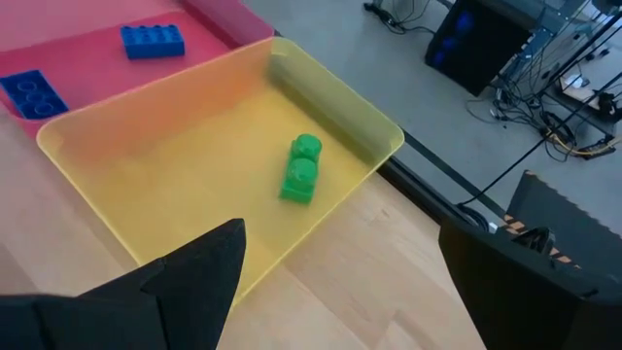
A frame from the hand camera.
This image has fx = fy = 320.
Prompt: The blue block seen at (35, 98) should sit in the middle of the final image. Trimming is not allowed, only adding canvas: which side, left or right?
Response: left

Prompt: Would a sticker reading 'bigger of the pair' be misplaced if it went on the yellow tray seen at (169, 154) rather than the green block seen at (296, 188)?
Response: no

Prompt: From the camera's viewpoint, would 'go right of the green block seen at (296, 188)' be a good hint for finding the blue block seen at (35, 98)?
Response: no

Prompt: Should a claim that the yellow tray seen at (169, 154) takes up more space than the green block seen at (296, 188) be corrected?
Response: no

